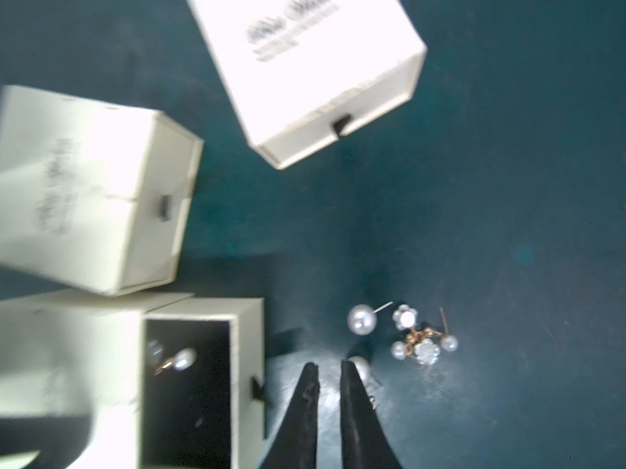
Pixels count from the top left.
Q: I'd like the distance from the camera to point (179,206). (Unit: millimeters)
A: I'd say 148 mm.
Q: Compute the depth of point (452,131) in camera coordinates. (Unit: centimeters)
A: Depth: 13.8 cm.
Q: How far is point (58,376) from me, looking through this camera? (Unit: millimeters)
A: 124 mm from the camera.
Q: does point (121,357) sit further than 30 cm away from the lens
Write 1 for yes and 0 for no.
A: 0
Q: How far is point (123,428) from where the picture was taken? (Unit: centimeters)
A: It's roughly 11.8 cm from the lens.
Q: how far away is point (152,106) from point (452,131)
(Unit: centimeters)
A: Around 17.6 cm.
